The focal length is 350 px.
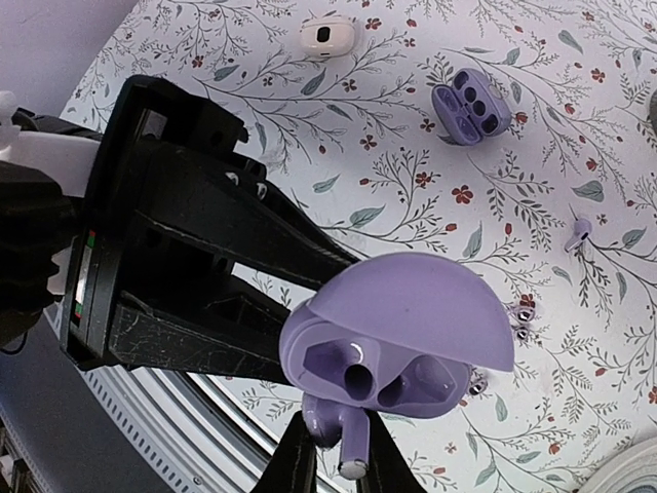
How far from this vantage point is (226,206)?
0.277 feet

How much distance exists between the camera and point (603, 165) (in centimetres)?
24.3

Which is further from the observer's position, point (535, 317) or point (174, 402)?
point (174, 402)

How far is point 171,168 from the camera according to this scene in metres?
0.083

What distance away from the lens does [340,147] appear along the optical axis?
305 mm

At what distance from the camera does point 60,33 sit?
383mm

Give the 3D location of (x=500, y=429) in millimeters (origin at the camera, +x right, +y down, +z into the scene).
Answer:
(147, 160, 249)

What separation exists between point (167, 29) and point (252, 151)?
10.07 inches

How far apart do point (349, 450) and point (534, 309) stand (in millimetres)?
245

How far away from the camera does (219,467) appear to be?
1.011 feet

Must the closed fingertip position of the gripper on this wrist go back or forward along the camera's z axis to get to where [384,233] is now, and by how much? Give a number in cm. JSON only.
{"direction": "forward", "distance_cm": 19.6}

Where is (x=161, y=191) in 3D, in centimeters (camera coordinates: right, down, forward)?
(-4.4, -1.4, 8.4)

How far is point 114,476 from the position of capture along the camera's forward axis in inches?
13.61

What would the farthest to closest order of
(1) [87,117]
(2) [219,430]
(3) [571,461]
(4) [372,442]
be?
(1) [87,117], (2) [219,430], (3) [571,461], (4) [372,442]

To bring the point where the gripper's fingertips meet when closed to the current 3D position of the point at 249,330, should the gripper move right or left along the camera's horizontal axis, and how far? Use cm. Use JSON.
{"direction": "left", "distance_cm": 2.4}

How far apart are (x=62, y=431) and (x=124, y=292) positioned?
21.27 inches

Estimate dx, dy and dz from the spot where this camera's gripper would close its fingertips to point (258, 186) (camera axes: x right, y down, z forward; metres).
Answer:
(-0.026, -0.072, 0.024)

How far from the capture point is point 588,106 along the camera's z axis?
0.249m

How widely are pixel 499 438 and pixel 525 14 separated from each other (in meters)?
0.409

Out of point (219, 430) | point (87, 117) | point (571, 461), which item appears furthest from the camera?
point (87, 117)

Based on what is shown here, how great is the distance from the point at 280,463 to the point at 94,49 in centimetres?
68.9

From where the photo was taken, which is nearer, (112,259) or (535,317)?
(112,259)

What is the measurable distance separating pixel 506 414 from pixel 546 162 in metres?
0.219

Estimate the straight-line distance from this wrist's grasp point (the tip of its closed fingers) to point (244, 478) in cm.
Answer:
29.5

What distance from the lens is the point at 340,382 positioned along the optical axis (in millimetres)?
76

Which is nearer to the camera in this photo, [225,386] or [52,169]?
[52,169]

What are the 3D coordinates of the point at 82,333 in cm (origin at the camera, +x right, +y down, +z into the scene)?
(-7.9, 2.9, 9.1)
